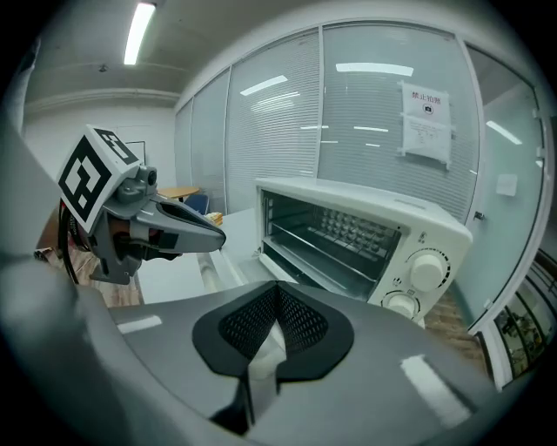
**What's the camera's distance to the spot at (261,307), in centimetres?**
Around 7.7 cm.

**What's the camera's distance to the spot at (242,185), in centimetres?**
Around 130.6 cm.

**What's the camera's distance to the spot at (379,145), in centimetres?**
Around 59.9 cm.

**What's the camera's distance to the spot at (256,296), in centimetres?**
Around 7.6 cm.

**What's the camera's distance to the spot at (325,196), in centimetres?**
Around 18.7 cm.

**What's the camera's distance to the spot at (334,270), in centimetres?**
Around 28.8 cm.

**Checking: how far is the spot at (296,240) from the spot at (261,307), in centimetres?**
Roughly 35.1 cm.

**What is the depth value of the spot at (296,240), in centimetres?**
That's 42.1 cm.

